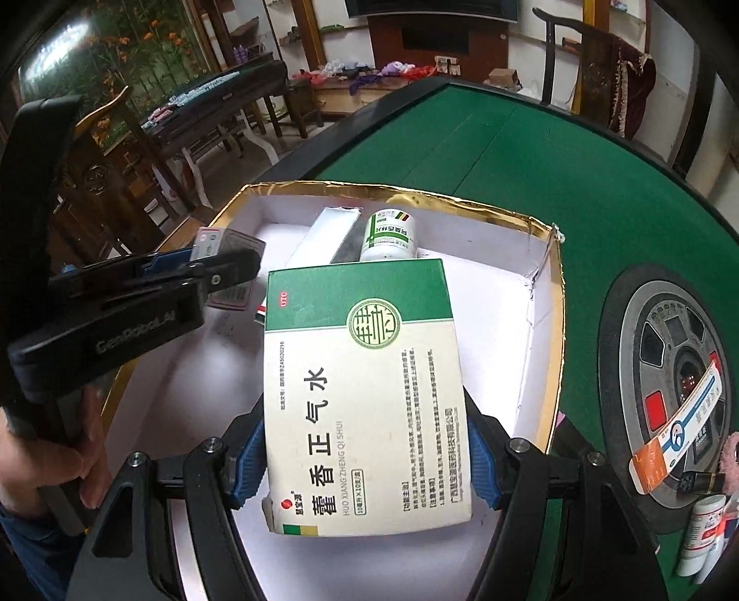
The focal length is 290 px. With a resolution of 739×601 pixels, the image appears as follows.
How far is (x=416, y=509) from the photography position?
2.85 inches

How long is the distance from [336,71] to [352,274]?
101.69 inches

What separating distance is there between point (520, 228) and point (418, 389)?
11.7 cm

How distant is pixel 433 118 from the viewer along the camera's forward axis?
30.3 centimetres

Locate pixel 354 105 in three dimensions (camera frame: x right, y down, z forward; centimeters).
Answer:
(-8.5, -156.7, 173.1)

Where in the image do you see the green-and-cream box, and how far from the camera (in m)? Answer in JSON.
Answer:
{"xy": [365, 398], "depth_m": 0.086}

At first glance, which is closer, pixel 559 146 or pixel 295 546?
pixel 295 546

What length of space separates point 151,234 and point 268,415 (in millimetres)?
931

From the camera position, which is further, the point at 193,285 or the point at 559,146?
the point at 559,146

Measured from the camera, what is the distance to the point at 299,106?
1.74 meters

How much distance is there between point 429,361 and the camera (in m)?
0.09

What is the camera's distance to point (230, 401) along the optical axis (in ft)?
0.49

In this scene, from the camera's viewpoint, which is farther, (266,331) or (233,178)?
(233,178)

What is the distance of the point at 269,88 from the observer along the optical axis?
45.67 inches

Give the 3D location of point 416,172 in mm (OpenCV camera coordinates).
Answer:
(47, -131, 239)

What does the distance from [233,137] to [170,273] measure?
2464 millimetres

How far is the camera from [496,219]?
5.84 inches

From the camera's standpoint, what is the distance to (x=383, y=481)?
0.08 m
